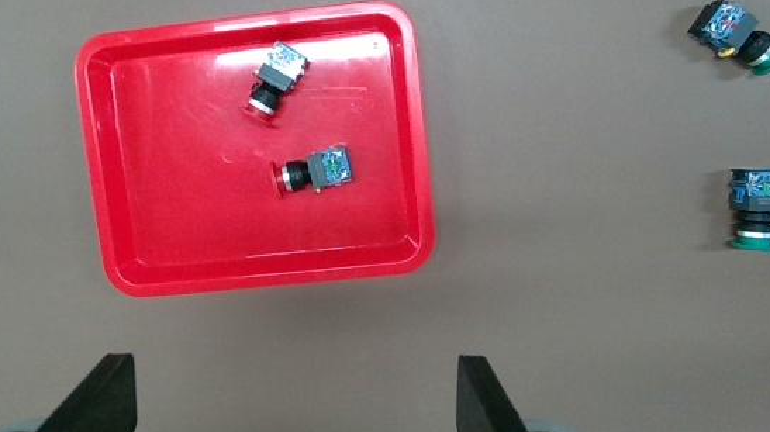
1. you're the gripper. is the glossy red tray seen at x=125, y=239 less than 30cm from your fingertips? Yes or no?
No.
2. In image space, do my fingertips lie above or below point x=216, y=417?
Above.
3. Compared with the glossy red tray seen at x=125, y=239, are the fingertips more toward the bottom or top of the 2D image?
Bottom.
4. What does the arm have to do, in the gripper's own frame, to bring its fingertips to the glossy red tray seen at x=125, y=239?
Left: 20.1cm; down: 5.2cm; forward: 38.8cm.
